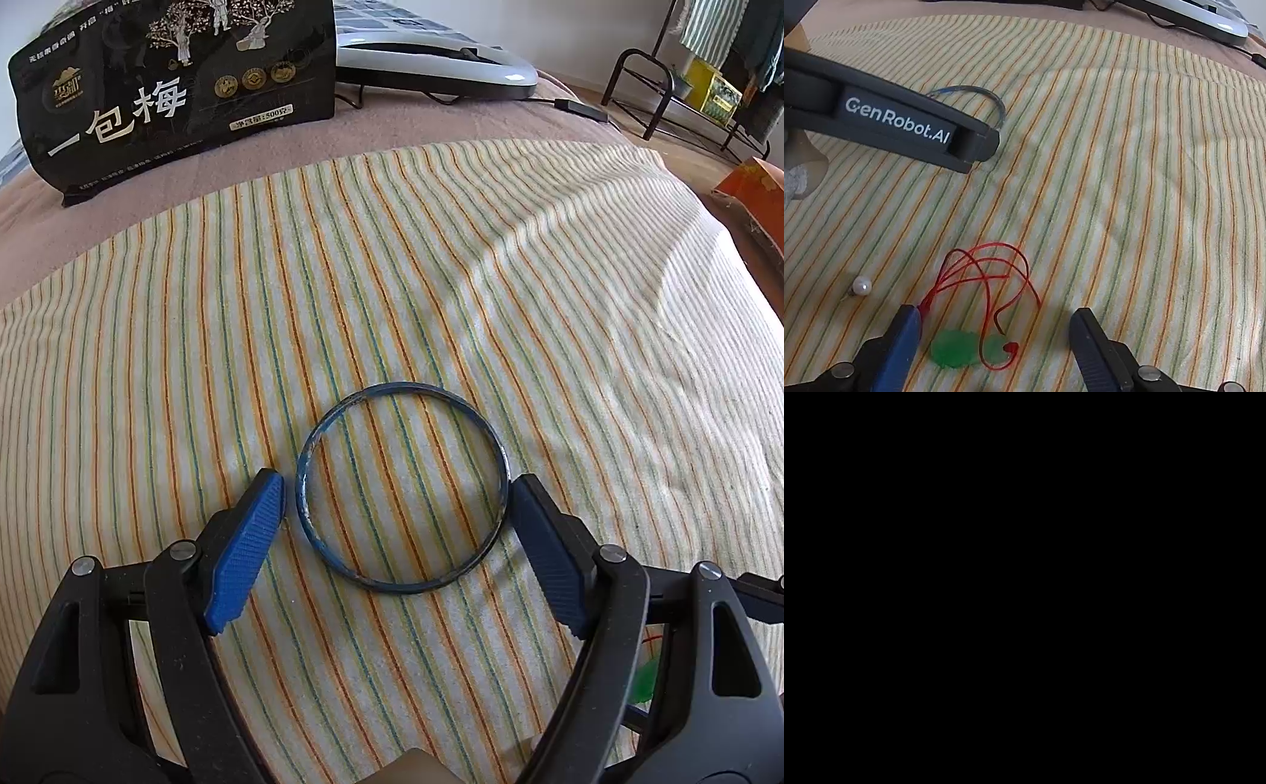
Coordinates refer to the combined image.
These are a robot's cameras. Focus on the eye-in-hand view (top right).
Give me the direct distance from point (931,254) to the green jade pendant at (955,348).
[A] 16.5 cm
[B] 4.5 cm
[C] 31.6 cm
[D] 8.6 cm
[B] 4.5 cm

Estimate the distance between the camera and the green jade pendant at (955,348).
[A] 22.8 cm
[B] 47.5 cm
[C] 10.9 cm
[D] 5.2 cm
[C] 10.9 cm

Straight-line distance, point (785,124) to point (1085,206)?
[A] 13.0 cm
[B] 19.7 cm
[C] 30.0 cm
[D] 45.7 cm
[A] 13.0 cm

Tell me the distance from the viewpoint to point (847,54).
[A] 39.9 cm
[B] 26.4 cm
[B] 26.4 cm

distance camera point (929,238)
[A] 6.3 cm
[B] 13.9 cm
[C] 9.3 cm
[B] 13.9 cm

